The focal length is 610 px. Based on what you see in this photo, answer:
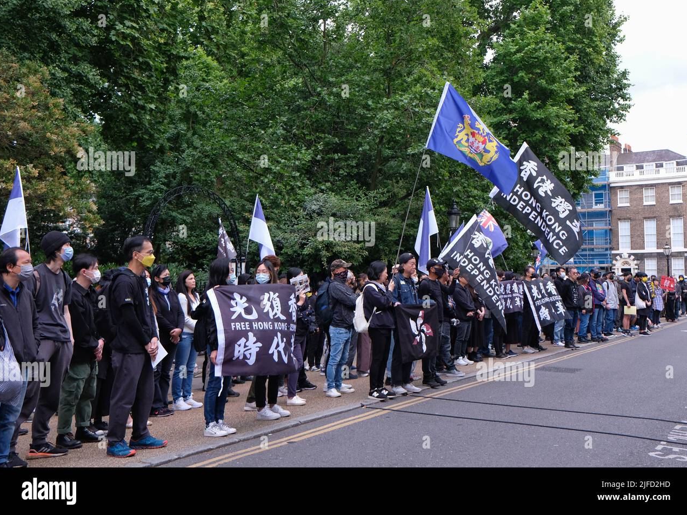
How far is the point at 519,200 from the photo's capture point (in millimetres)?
11666

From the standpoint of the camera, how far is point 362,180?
21.2 meters

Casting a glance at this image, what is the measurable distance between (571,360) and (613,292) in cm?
662

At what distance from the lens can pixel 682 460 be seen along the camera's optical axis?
18.9 ft

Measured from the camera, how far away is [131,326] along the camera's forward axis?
239 inches

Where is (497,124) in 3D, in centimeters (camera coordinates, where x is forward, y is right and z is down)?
(2571, 643, -557)

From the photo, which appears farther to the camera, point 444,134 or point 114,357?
point 444,134

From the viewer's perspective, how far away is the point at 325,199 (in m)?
17.9

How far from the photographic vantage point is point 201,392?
1018cm

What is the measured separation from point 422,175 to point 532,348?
7448mm

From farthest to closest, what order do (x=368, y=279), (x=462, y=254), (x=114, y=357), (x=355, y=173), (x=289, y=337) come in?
(x=355, y=173)
(x=462, y=254)
(x=368, y=279)
(x=289, y=337)
(x=114, y=357)

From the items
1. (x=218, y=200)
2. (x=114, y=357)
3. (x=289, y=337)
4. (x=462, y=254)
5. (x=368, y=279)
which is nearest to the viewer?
(x=114, y=357)

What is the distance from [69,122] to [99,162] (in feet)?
18.4

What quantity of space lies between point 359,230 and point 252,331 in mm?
11584

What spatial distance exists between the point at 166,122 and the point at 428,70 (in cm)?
866

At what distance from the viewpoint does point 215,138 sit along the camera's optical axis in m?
20.5

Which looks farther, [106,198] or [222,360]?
[106,198]

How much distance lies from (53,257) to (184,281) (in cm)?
292

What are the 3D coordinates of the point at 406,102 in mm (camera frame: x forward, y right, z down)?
(18678, 1908, -4703)

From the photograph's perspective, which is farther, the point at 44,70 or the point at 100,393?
the point at 44,70

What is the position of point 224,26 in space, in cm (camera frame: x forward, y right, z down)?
(2270, -439, -853)

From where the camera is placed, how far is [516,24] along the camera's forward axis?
2678 cm

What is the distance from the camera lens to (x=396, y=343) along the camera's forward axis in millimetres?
9037
